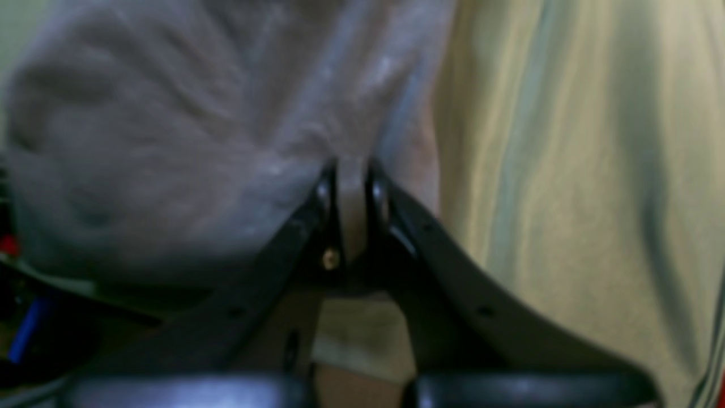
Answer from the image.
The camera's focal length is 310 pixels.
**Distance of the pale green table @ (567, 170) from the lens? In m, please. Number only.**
0.145

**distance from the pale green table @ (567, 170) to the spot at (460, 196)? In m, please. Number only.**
0.052

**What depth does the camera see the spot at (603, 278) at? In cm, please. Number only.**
13.9

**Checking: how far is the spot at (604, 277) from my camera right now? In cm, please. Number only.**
13.9

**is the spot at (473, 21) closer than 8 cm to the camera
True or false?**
False.

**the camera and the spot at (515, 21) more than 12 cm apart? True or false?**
True.

